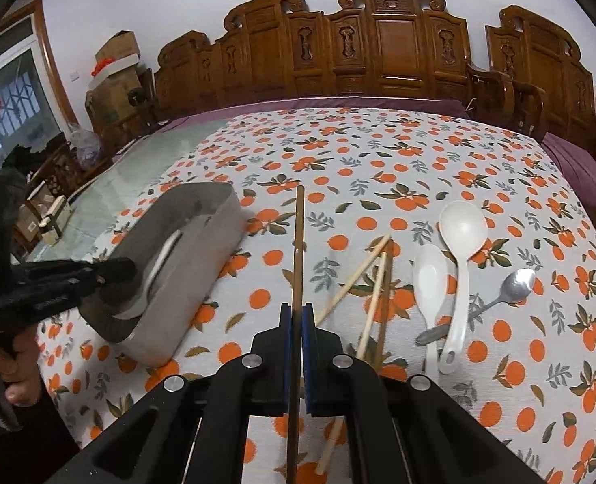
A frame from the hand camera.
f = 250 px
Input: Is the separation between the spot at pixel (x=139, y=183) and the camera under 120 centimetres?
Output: yes
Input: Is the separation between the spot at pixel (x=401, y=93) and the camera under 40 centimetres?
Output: no
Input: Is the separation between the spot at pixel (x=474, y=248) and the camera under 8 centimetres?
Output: no
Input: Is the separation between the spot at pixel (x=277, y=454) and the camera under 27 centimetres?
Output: yes
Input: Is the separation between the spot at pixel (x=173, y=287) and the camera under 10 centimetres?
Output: no
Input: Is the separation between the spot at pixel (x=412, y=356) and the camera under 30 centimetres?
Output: yes
